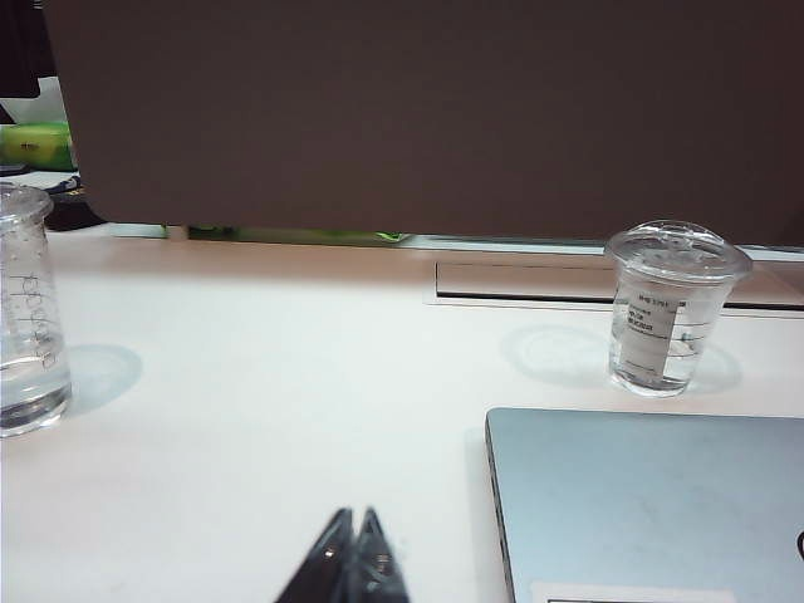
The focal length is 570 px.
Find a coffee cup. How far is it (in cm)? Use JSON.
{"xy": [672, 308], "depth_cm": 38.7}
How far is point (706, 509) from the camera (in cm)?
29.9
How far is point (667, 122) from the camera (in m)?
0.610
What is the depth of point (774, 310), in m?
0.566
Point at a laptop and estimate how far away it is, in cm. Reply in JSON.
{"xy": [653, 504], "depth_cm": 30.2}
